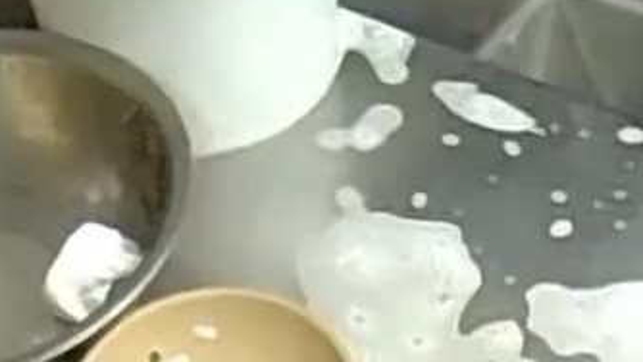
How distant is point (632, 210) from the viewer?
0.817 meters

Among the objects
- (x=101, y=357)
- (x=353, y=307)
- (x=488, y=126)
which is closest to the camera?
(x=101, y=357)

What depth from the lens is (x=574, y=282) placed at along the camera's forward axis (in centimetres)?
78.2

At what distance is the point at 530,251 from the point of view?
802 millimetres

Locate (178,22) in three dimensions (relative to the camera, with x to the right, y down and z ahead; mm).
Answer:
(-88, -97, 853)

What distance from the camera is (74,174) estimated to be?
33.46 inches

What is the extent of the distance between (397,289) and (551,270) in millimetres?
87

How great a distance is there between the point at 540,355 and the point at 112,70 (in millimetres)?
293

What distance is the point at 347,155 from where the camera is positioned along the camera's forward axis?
2.841 feet

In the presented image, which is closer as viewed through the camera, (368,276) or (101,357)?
(101,357)

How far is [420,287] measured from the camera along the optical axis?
790mm

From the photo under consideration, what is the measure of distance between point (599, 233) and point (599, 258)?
0.022 meters

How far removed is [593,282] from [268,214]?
0.206 m

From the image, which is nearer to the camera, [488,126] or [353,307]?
[353,307]

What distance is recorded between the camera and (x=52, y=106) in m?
0.843

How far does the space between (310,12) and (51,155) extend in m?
0.195

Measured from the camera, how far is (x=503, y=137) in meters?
0.874

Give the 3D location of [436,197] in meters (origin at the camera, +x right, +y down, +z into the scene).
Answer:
(0.068, 0.010, 0.839)

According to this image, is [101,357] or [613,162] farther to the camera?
[613,162]

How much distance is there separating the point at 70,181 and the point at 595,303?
0.323 metres

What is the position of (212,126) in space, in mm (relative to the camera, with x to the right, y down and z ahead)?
(-71, -36, 905)

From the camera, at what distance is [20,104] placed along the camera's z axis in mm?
844

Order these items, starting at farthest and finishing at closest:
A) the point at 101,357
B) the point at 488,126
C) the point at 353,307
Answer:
the point at 488,126 > the point at 353,307 > the point at 101,357
